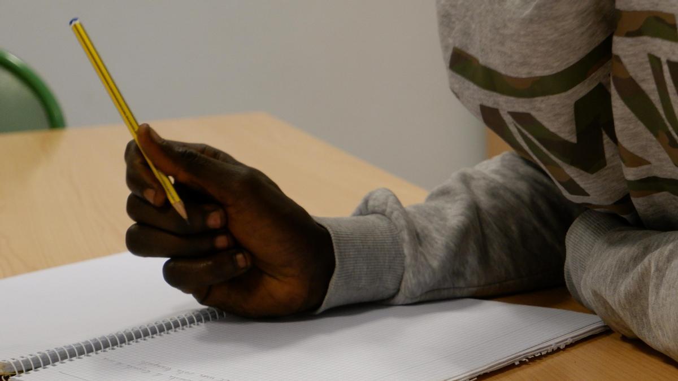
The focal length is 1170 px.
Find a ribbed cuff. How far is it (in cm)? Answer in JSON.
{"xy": [363, 259], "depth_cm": 102.7}
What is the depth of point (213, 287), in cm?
98.6
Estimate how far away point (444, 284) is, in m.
1.04
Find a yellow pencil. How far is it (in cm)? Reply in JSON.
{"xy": [124, 111], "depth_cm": 89.7}
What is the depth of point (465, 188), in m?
1.12
